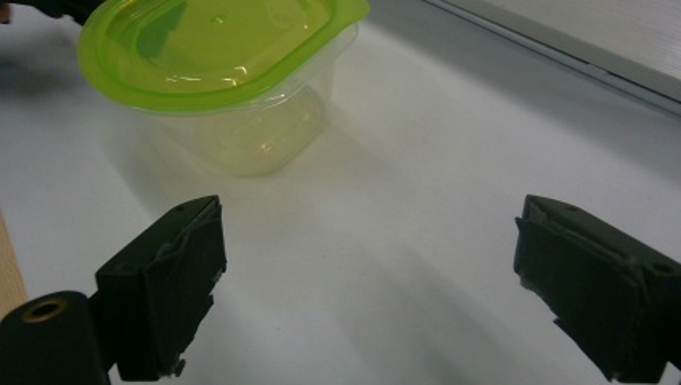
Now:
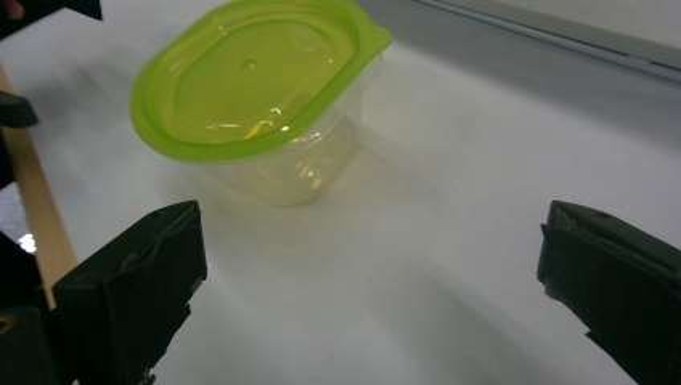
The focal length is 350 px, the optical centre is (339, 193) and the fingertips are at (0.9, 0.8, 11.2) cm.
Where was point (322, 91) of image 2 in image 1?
[293, 51]
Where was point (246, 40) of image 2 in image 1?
out of view
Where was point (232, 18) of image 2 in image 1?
out of view
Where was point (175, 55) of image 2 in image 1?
[138, 1]
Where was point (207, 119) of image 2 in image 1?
[168, 70]
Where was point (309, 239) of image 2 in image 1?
[266, 211]
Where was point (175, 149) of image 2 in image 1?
[129, 97]
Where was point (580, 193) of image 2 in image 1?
[540, 187]
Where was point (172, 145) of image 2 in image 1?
[125, 91]
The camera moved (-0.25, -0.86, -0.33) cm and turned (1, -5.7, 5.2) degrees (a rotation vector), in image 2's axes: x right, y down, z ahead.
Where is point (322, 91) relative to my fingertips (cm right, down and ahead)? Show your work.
In image 1: (293, 51)
Lens distortion: small
Corrected for the turn = (293, 51) rotated by (-1, 5.7, -5.2) degrees = (316, 63)
Parallax in y = 63 - 91 = -28 px
Pixels from centre = 63 - 193 = -130 px
Depth = (focal length * move down - pixels from centre * move ahead) / parallax = (350 * (-0.86) - (-130) * (-0.33)) / (-28) = (-301 - 42.9) / (-28) = -343.9 / (-28) = 12.3 cm
Right of the camera = (x - centre x) * depth / focal length = (322 - 339) * 12.3 / 350 = -0.6 cm
Down from the camera = (y - centre y) * depth / focal length = (91 - 193) * 12.3 / 350 = -3.6 cm
Offset = (right, down, depth) - fingertips = (-0.6, -3.6, 12.3) - (0.9, 0.8, 11.2) = (-1.5, -4.4, 1.1) cm
Would the fingertips close on that exact spot? no
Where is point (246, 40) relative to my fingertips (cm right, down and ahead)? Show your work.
In image 1: out of view, so can't triangulate
Depth by eye ~ 16.2 cm
Right of the camera = (x - centre x) * depth / focal length = (246 - 339) * 16.2 / 350 = -4.3 cm
Down from the camera = (y - centre y) * depth / focal length = (40 - 193) * 16.2 / 350 = -7.1 cm
Offset = (right, down, depth) - fingertips = (-4.3, -7.1, 16.2) - (0.9, 0.8, 11.2) = (-5.2, -7.9, 5.0) cm
Would the fingertips close on that exact spot? no
